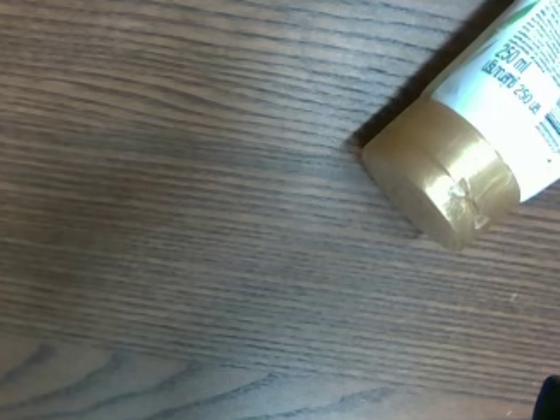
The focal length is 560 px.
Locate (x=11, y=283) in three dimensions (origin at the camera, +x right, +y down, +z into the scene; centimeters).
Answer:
(-11.0, 3.0, 22.0)

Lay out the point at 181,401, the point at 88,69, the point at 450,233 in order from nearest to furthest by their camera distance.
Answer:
the point at 450,233, the point at 88,69, the point at 181,401

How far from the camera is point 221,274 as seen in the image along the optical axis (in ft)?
0.737

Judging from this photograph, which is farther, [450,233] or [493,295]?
[493,295]

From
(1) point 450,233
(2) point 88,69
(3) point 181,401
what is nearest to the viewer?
(1) point 450,233

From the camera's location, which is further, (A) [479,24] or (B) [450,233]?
(A) [479,24]

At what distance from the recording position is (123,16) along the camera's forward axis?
0.676ft

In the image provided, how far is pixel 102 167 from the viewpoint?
0.215 metres

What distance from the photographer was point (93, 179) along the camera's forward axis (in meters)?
0.215

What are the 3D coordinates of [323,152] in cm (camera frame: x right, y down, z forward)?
(1.6, -2.2, 21.9)

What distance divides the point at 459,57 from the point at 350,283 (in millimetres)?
93

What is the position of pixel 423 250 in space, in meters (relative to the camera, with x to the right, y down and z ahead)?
(0.056, 0.016, 0.228)

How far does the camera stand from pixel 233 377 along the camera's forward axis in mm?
232

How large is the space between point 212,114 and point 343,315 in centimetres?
9.6

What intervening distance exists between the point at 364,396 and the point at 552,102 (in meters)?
0.135

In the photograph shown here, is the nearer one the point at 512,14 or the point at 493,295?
the point at 512,14

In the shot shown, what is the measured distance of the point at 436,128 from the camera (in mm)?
181

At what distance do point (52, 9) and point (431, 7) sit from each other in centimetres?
14.2

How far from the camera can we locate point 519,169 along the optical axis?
0.176 m

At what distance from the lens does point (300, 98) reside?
21.5 centimetres

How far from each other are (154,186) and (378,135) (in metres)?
0.087

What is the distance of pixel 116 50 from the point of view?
0.208 meters

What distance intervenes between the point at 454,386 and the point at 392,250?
6.5 cm
